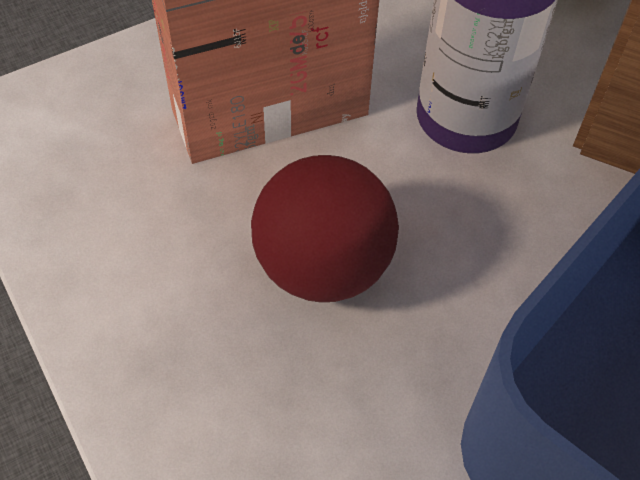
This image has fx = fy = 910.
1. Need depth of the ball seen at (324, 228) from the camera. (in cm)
37.7 cm
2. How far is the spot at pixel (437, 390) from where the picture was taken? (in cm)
40.6 cm
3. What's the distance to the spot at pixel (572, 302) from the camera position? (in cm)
42.7 cm
